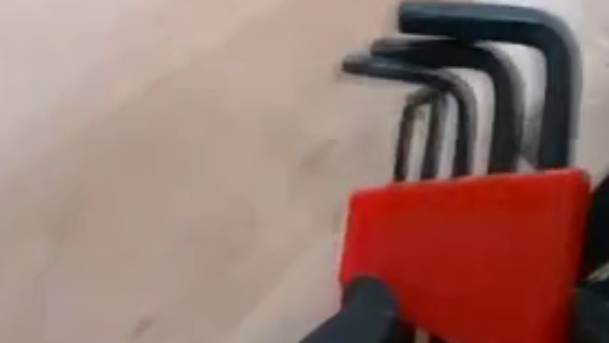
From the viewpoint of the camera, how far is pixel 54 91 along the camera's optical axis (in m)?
0.09

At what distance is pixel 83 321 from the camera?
84mm

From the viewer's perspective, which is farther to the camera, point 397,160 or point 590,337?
point 397,160

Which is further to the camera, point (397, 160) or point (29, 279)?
point (397, 160)

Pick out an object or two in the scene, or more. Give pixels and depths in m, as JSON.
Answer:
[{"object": "red holder", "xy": [468, 255], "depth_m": 0.094}]

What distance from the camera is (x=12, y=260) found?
83 millimetres

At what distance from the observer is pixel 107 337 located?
0.276ft

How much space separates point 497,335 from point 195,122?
4.8 centimetres

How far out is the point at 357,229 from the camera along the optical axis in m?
0.10

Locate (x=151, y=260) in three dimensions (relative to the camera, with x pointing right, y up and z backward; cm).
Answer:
(-1.8, -1.1, -8.9)

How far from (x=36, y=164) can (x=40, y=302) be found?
16 mm

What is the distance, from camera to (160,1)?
0.327ft

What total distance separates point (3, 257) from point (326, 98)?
4.7 centimetres

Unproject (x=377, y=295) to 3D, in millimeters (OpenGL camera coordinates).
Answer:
(10, -17, -99)

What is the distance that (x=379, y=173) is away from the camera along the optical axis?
105 mm

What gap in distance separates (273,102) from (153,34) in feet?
0.06

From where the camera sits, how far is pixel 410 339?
99mm
